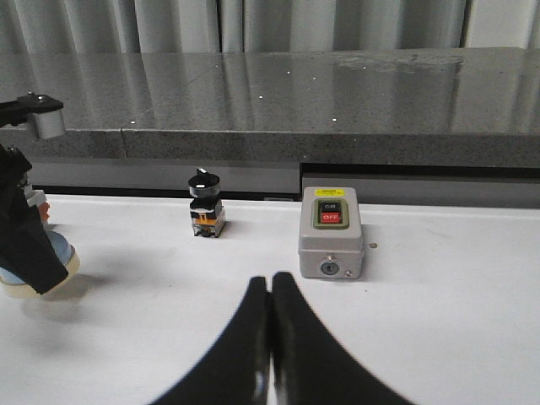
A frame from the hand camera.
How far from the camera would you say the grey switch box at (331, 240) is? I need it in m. about 0.373m
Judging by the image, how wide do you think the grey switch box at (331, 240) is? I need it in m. about 0.056m
